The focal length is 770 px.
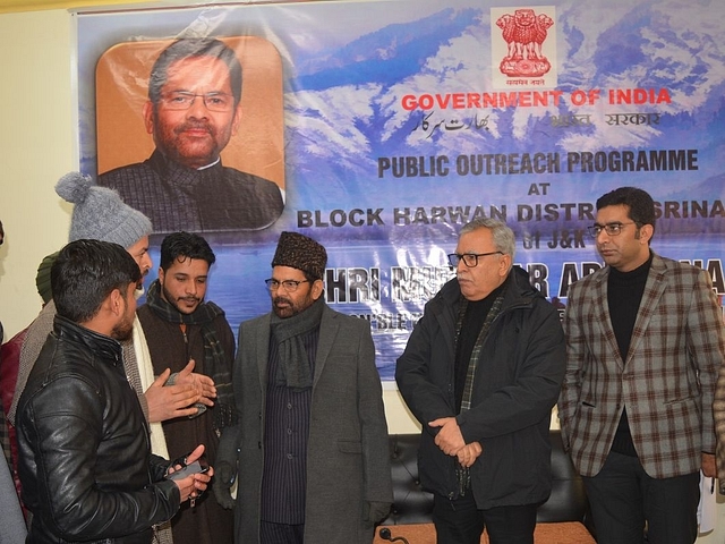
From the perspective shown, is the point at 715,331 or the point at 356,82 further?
the point at 356,82

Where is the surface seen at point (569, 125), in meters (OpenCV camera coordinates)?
(1.09, -0.77, 4.06)

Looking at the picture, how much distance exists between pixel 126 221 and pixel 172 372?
70 centimetres

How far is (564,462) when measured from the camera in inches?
155

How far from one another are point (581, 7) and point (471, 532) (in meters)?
2.73

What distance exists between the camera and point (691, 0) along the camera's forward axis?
4.04m

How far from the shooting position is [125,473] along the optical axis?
188 centimetres

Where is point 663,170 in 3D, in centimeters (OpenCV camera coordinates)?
(158, -53, 404)

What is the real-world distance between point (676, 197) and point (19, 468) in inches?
134

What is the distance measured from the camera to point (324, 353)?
9.89ft

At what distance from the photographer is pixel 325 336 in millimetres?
3059

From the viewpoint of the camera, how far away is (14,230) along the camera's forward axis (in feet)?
14.1

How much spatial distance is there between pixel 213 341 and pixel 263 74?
5.43 ft

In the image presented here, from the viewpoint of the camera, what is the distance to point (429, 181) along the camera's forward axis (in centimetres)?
409

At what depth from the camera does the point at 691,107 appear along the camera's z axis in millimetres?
4039

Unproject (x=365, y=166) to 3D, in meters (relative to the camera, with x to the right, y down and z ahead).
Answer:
(0.02, -0.56, 4.11)

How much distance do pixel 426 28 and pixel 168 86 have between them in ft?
4.65

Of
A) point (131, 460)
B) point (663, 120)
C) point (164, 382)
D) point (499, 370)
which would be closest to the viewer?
point (131, 460)

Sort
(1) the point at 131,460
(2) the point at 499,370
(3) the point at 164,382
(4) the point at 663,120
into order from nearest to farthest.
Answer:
(1) the point at 131,460 < (3) the point at 164,382 < (2) the point at 499,370 < (4) the point at 663,120

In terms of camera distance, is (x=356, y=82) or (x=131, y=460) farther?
(x=356, y=82)

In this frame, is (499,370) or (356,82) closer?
(499,370)

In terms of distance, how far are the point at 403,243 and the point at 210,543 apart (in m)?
1.81

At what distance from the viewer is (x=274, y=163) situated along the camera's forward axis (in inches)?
162
